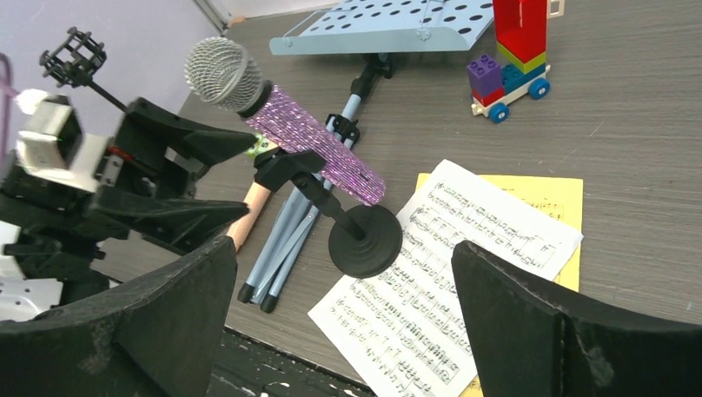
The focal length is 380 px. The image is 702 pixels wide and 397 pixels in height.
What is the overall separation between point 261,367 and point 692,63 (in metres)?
0.685

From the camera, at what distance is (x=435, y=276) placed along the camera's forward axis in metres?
0.475

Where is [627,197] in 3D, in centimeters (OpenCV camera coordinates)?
(31.8, -0.1, 42.8)

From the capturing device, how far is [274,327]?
53.5cm

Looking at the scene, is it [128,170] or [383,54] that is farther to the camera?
[383,54]

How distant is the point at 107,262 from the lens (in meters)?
0.758

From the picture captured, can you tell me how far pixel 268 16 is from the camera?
3.147 feet

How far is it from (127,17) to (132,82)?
0.466 ft

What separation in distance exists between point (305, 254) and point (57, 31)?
691mm

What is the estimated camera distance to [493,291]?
0.107 metres

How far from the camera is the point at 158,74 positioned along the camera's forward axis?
93.7cm

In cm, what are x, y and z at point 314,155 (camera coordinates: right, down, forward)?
(-3.2, -3.8, 34.1)

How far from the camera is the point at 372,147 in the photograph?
615 millimetres

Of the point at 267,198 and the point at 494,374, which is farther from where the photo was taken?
the point at 267,198

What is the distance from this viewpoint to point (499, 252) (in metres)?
0.458

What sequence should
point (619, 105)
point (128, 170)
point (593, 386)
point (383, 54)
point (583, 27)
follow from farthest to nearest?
point (383, 54), point (583, 27), point (619, 105), point (128, 170), point (593, 386)

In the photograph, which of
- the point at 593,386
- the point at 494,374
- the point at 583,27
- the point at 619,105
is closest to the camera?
the point at 593,386

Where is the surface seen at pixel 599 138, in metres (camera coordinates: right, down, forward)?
(0.315, -0.076, 0.471)

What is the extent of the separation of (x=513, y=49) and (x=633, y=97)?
6.43 inches

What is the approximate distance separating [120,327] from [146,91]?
1.001m

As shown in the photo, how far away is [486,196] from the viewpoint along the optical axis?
0.497 m

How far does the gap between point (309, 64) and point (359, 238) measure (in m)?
0.441
